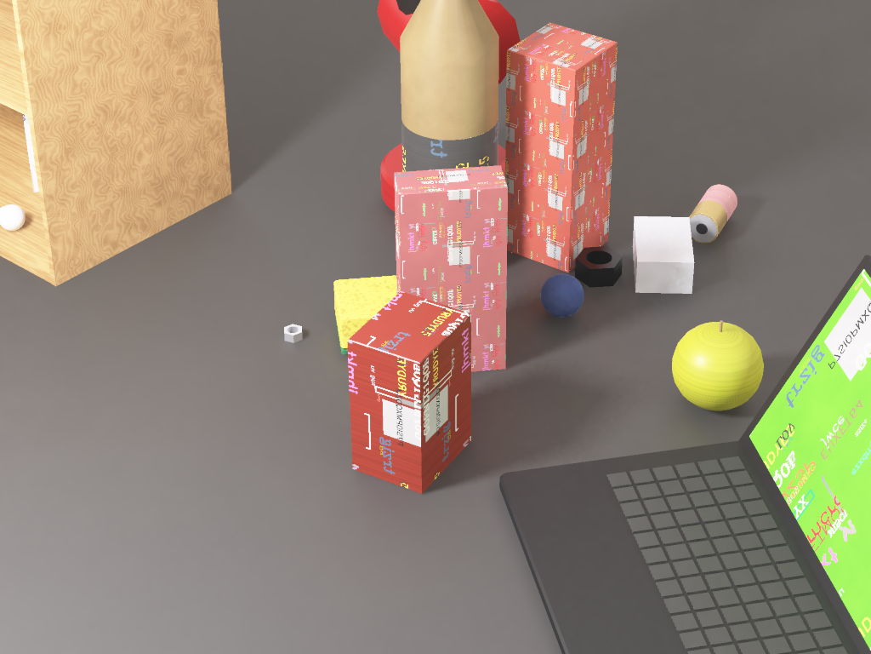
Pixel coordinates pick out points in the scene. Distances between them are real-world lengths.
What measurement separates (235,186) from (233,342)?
282 millimetres

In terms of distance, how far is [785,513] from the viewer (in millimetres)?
1525

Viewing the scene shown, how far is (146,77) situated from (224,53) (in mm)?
427

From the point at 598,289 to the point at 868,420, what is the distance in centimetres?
40.8

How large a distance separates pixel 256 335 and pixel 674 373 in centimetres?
38.2

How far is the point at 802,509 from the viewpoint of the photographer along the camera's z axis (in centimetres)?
150.6

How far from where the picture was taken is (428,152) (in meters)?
1.753

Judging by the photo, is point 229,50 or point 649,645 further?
point 229,50

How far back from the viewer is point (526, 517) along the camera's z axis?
1.528 metres

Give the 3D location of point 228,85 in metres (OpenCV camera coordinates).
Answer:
(-0.230, -0.268, 2.176)

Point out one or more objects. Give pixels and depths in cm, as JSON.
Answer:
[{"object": "nut", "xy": [598, 266], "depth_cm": 181.6}, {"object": "block", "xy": [663, 255], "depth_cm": 180.7}]

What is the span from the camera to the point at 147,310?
1799 millimetres

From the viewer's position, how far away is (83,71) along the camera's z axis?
1762mm

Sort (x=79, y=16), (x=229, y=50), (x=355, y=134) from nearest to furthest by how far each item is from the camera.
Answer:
1. (x=79, y=16)
2. (x=355, y=134)
3. (x=229, y=50)

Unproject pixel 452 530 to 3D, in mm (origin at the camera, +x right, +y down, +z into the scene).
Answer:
(13, 159, 1534)

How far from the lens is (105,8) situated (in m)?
1.755

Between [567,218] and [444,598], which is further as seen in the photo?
[567,218]

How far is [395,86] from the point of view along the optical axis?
2.170 meters
